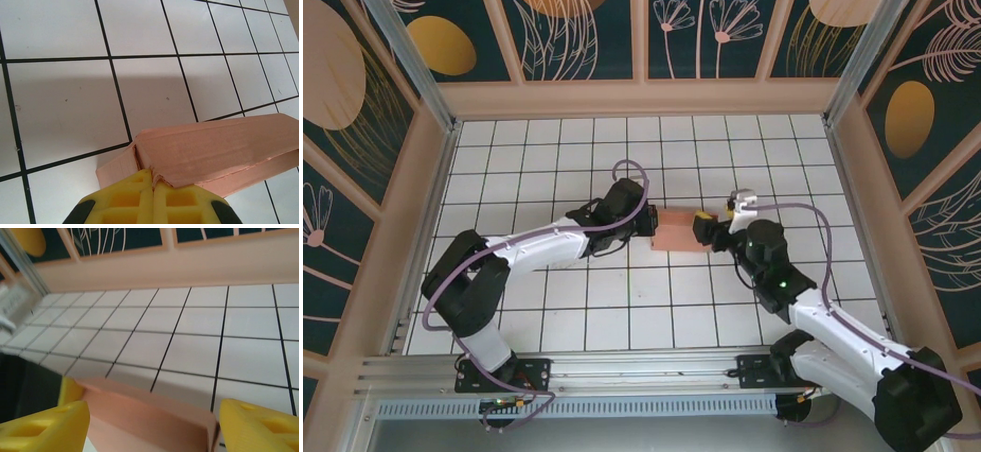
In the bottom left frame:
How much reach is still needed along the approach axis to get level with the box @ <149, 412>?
5.6 cm.
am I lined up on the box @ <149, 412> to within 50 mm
No.
